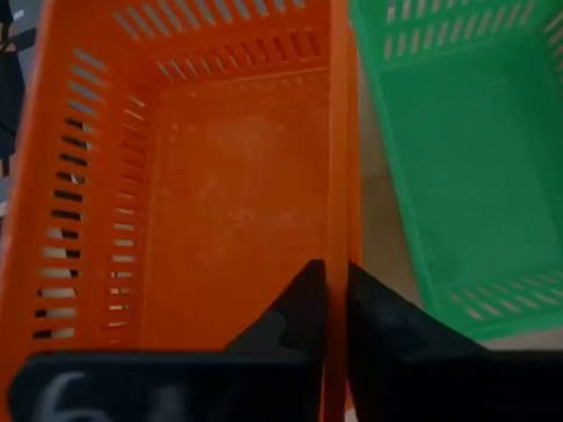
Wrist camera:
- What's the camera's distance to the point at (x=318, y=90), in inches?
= 8.0
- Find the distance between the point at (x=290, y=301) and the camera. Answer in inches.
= 3.0
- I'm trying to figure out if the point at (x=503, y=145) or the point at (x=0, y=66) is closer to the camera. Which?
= point at (x=503, y=145)
